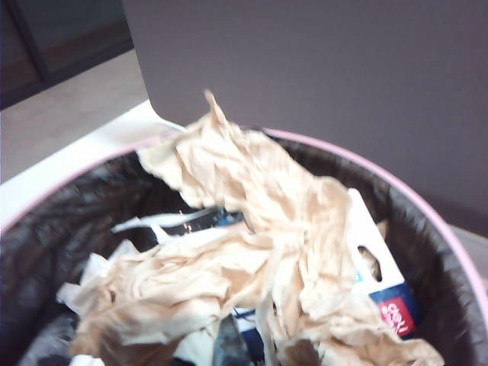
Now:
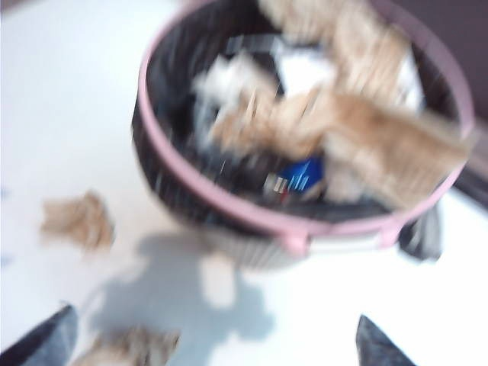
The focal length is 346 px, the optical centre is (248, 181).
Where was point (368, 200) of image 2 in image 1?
out of view
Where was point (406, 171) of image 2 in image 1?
out of view
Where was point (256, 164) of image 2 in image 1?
out of view
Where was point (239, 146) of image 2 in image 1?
out of view
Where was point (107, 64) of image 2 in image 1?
hidden
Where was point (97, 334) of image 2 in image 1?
out of view
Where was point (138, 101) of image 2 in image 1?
out of view
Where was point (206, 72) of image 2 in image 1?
[79, 279]
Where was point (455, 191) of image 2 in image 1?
out of view
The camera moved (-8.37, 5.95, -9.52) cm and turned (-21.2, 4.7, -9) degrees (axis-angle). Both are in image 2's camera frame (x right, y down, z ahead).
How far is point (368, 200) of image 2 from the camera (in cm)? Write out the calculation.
Same point in image 1: out of view, so can't triangulate
Estimated depth ≈ 22.5 cm
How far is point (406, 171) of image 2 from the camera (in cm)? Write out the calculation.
Same point in image 1: out of view, so can't triangulate
Estimated depth ≈ 21.4 cm
